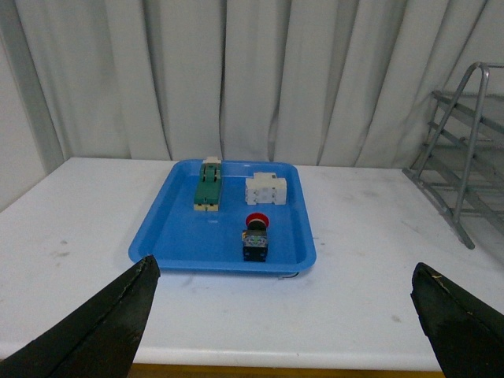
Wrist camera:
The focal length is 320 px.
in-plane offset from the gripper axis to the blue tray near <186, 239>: 11.4 cm to the left and 24.9 cm down
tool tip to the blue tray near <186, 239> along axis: 32.5 cm
